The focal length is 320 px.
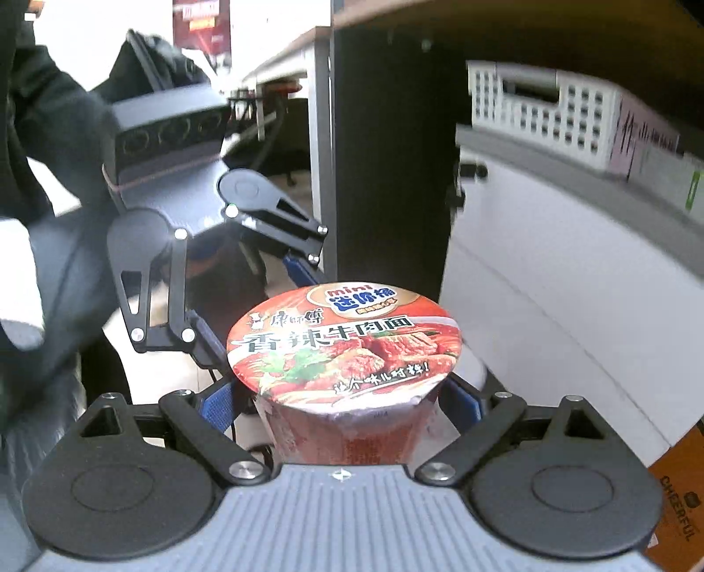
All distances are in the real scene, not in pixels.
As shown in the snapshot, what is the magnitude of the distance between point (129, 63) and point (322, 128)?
82.0 cm

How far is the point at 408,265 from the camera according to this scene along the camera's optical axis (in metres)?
0.751

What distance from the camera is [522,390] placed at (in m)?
0.352

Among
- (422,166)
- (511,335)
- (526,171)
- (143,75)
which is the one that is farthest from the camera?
(143,75)

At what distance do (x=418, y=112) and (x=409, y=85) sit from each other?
5.8cm

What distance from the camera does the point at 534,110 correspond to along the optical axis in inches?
9.48

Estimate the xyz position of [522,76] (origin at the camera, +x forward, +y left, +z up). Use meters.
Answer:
(0.229, -0.178, 0.215)

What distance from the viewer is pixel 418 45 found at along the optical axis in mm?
440

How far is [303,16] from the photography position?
228.2 cm

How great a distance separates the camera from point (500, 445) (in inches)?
2.48

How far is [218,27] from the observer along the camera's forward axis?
2.148 m

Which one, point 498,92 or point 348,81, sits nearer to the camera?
point 498,92

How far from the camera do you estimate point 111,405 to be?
0.232 ft

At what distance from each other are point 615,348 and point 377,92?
515mm

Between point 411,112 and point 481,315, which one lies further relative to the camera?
point 411,112

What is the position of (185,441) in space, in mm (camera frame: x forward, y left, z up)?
(64, 35, -33)

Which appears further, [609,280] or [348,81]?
[348,81]

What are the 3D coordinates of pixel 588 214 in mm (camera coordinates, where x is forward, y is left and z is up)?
(216, -215, 71)

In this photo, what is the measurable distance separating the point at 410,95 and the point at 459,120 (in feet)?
0.424

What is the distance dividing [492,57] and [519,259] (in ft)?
1.370

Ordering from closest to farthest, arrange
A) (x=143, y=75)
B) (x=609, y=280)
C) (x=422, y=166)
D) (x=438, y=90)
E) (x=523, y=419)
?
1. (x=523, y=419)
2. (x=609, y=280)
3. (x=438, y=90)
4. (x=422, y=166)
5. (x=143, y=75)

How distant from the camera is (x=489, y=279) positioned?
37.8cm

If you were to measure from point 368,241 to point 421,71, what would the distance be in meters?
0.360
